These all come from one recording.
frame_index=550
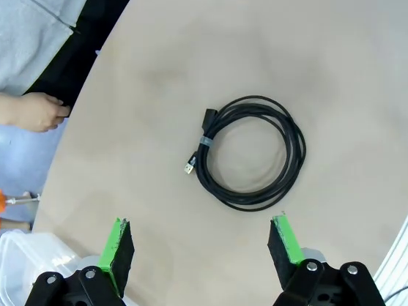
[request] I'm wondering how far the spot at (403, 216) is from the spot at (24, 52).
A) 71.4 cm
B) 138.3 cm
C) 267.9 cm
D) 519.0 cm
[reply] A
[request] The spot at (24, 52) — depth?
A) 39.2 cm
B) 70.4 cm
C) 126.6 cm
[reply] A
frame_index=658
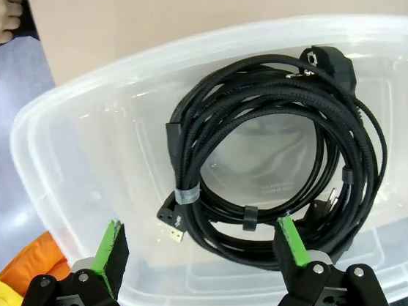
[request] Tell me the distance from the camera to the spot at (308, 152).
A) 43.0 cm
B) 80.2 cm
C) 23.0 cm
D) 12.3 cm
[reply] C
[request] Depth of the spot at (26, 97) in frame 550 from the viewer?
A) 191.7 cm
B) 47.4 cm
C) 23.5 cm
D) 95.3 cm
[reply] B
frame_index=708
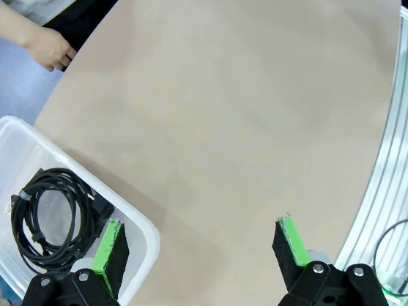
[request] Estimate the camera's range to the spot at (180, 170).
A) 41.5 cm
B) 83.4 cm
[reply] A
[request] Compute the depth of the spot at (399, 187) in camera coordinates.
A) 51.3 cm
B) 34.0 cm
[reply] A
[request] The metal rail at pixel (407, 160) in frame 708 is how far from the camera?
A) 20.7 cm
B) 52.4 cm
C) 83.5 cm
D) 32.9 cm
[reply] B
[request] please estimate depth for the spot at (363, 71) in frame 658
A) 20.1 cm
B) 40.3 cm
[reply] A
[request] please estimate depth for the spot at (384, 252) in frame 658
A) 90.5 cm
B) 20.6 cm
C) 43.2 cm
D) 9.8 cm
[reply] B
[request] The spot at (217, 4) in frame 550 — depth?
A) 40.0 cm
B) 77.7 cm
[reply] A
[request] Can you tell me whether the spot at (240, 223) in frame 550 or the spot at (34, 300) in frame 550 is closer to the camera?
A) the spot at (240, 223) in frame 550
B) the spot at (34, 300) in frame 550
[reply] B
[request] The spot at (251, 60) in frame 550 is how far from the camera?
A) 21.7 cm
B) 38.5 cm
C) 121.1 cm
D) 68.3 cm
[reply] B
